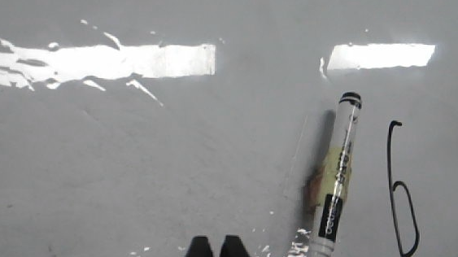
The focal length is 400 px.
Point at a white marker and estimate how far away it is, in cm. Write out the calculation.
Pixel: (335, 175)
Edge pixels: (319, 189), (346, 194)
Size in the image = √((346 − 319)² + (194 − 189)²) = 27 px
Physical size ≈ 1.7 cm
Distance = focal length × physical size ÷ size in the image = 400 × 1.7 ÷ 27 = 25.2 cm
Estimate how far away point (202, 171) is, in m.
0.246
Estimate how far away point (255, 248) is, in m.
0.251
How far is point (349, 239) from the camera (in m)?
0.280
